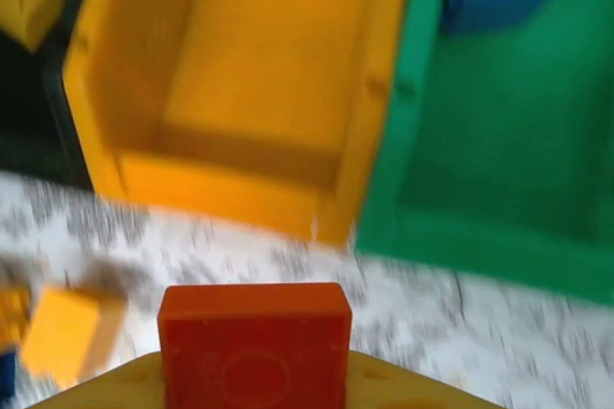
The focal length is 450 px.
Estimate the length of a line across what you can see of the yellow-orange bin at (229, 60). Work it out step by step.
Actual size ≈ 12.2 cm
Edge pixels: (73, 34), (390, 88)
Apparent size = √((390 − 73)² + (88 − 34)²) = 322 px
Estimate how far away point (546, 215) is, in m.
0.210
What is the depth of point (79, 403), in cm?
7.1
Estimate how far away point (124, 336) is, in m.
0.239
